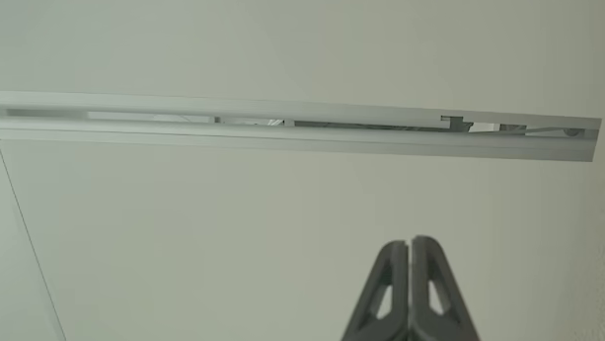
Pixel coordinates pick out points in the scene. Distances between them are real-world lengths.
Q: Any idea how far the spot at [407, 28] is from the spot at [314, 141]? Round it. Say it as you would aloud.
A: nineteen centimetres
Q: How distant is the spot at [358, 64] from the spot at [539, 83]? Round it. Say it as you would aloud.
A: twenty-three centimetres
Q: Please estimate how far the spot at [583, 37] lies from the spot at [167, 190]. Round it. Say it as you would aloud.
A: sixty centimetres
Q: Verify: the spot at [314, 141] has smaller depth from the camera than the spot at [583, 37].
A: nope
Q: Which one is more in the foreground, the spot at [167, 190] or the spot at [539, 83]?
A: the spot at [539, 83]
Q: How far is the spot at [358, 64] from where the picture was taken? Round it. Say it as you would aloud.
A: sixty-one centimetres
Q: the spot at [23, 15] or the spot at [407, 28] nearer to camera
A: the spot at [407, 28]
